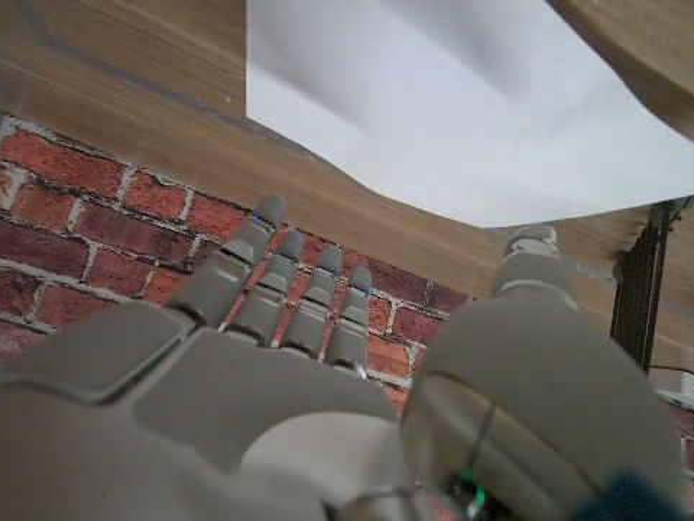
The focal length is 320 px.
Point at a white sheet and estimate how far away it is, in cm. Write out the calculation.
Location: (454, 99)
Opposite edges: (247, 113), (649, 113)
Size in the image = 649 − 247 = 402 px
Real size ≈ 29.4 cm
Depth = focal length × real size / size in the image = 320 × 29.4 / 402 = 23.4 cm
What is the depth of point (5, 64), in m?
0.369
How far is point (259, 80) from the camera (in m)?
0.260
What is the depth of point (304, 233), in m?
0.599
